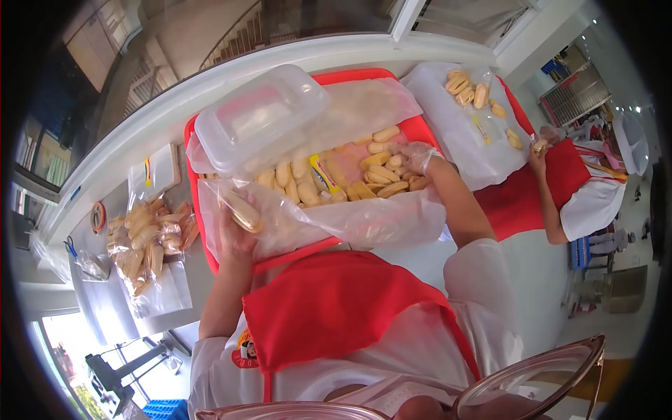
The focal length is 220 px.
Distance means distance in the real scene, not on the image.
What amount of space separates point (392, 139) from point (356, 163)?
0.491 feet

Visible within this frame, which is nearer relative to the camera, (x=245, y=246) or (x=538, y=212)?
(x=245, y=246)

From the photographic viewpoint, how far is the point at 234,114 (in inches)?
15.61

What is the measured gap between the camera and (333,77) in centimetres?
52.2

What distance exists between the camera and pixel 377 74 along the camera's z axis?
0.54 metres

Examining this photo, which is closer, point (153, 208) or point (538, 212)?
point (153, 208)

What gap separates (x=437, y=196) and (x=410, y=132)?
220 millimetres

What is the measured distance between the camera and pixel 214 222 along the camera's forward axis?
0.38 metres

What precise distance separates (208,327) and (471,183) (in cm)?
77.7

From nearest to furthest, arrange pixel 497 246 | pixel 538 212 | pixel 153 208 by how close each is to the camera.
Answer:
1. pixel 497 246
2. pixel 153 208
3. pixel 538 212

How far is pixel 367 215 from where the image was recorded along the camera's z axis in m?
0.40

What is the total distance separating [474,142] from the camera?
0.54m

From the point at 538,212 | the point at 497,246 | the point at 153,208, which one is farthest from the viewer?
the point at 538,212

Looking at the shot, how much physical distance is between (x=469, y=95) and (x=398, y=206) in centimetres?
54.2

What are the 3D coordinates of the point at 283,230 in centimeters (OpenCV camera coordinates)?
(-11.3, 3.6, 41.6)

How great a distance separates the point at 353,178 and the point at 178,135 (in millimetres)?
527

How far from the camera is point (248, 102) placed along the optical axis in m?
0.39

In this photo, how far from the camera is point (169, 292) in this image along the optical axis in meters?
0.41

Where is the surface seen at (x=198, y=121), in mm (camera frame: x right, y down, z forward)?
(-271, -174, 318)

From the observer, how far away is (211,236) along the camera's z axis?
362 mm

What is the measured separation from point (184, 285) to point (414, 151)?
686 millimetres

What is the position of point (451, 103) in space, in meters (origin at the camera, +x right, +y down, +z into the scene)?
(0.370, -0.362, 0.576)
